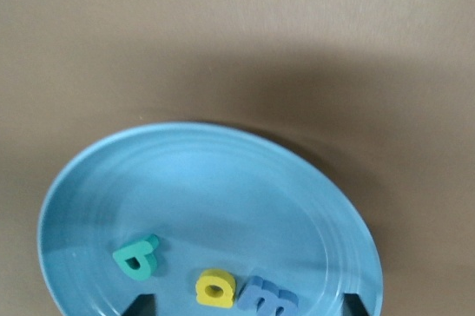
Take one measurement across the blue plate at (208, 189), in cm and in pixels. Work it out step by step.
Physical size ≈ 18.7 cm
Opposite edges: (38, 251), (376, 251)
Apparent size = 376 - 38 = 338 px
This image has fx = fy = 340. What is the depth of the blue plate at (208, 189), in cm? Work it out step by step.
Depth = focal length × physical size / apparent size = 340 × 18.7 / 338 = 18.8 cm
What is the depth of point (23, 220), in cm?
21.8
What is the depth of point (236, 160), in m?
0.176
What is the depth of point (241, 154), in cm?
17.4
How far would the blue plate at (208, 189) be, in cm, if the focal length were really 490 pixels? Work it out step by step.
Depth = focal length × physical size / apparent size = 490 × 18.7 / 338 = 27.1 cm
